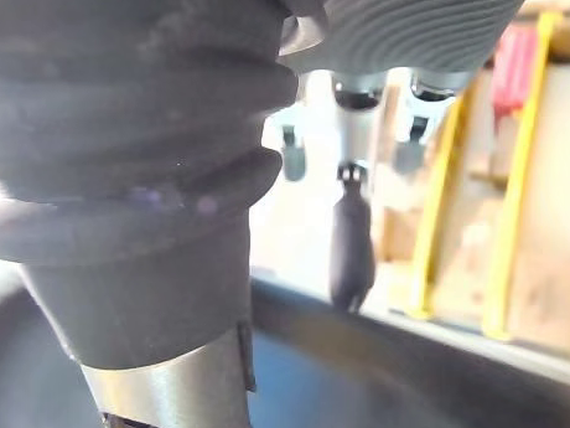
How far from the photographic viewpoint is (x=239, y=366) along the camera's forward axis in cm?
11.1

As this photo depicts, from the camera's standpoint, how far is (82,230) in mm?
68

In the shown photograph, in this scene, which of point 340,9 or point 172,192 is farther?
point 340,9

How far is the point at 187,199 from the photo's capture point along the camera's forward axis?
0.252ft

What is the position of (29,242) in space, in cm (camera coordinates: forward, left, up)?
(6.7, 4.5, -0.5)

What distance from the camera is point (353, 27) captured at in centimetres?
12.2

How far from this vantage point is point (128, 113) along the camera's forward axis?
60mm

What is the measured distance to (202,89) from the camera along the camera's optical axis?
0.213 ft

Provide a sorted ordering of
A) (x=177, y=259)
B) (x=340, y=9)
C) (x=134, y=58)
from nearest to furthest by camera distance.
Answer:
(x=134, y=58)
(x=177, y=259)
(x=340, y=9)

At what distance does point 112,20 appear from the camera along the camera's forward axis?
2.14 inches

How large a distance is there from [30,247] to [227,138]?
4.1 cm

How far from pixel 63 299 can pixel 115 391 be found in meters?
0.03

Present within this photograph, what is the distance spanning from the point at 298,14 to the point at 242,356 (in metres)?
0.09

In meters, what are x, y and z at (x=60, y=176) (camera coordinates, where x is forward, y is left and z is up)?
(0.064, 0.038, 0.006)

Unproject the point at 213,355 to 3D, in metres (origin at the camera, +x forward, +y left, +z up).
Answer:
(0.100, 0.019, -0.038)

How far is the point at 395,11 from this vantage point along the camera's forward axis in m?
0.12

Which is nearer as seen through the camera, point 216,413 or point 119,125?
point 119,125

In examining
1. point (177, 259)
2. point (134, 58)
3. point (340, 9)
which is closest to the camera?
point (134, 58)

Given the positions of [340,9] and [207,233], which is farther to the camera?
[340,9]

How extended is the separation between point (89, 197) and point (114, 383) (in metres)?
0.05

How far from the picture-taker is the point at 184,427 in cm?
10.6

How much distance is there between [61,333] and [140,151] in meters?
0.05
